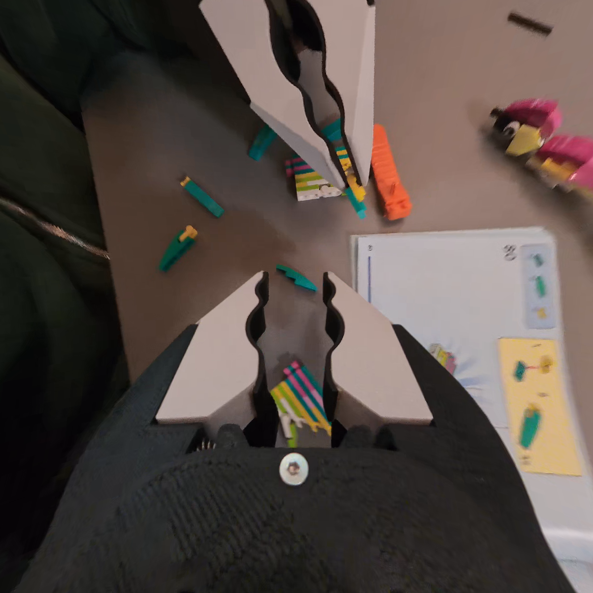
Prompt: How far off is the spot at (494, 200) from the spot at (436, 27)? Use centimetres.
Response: 14.4 centimeters.

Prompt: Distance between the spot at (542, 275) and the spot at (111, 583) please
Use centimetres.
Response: 23.3 centimeters.

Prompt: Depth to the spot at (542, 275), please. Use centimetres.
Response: 16.2 centimeters.

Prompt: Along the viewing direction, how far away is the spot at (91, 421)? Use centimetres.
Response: 21.6 centimeters.

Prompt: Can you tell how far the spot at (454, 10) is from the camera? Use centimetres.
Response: 19.1 centimeters.

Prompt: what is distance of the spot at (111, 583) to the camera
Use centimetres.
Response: 3.7 centimeters.

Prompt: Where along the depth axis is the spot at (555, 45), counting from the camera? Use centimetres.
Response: 18.0 centimeters.

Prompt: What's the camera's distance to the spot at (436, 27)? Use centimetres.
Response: 19.1 centimeters.

